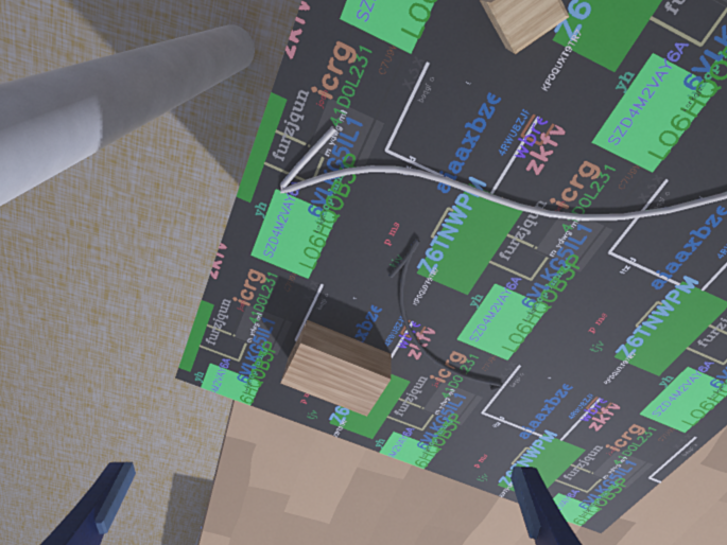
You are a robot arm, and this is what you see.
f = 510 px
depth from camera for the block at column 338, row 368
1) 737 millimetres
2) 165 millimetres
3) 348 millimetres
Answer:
3
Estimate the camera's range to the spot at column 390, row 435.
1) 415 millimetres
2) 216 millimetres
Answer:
1
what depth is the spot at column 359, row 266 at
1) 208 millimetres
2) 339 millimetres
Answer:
2
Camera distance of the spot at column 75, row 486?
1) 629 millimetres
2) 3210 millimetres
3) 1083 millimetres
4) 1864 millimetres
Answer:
4
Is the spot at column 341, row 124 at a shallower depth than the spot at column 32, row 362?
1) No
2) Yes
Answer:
2
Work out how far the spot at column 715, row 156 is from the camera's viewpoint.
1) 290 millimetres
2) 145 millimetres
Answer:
1
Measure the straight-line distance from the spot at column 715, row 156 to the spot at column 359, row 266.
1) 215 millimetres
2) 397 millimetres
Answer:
1
